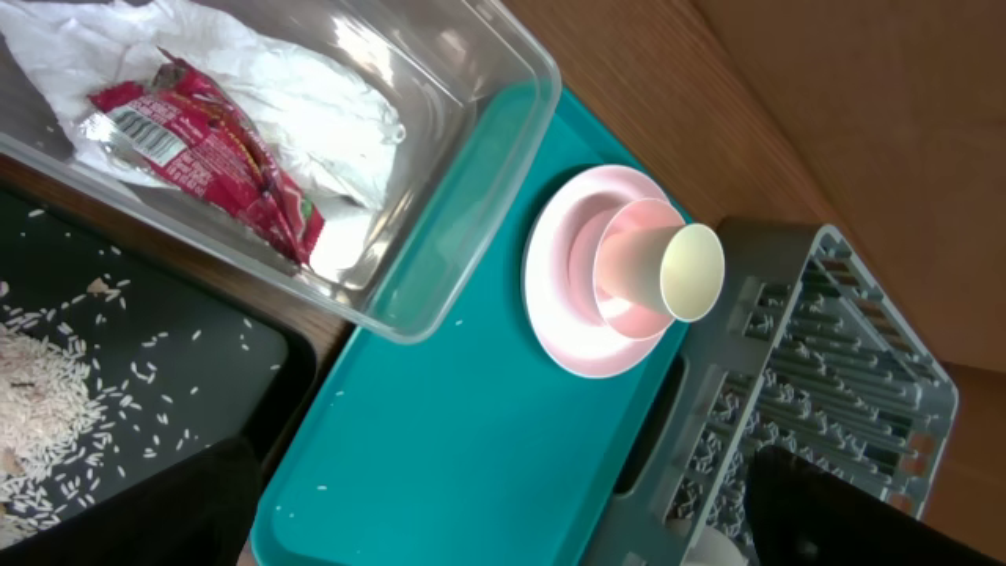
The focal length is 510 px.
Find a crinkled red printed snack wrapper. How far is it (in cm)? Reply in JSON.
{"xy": [186, 128], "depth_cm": 24.6}
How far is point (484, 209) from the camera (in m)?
0.294
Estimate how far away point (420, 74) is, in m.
0.353
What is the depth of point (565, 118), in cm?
41.9
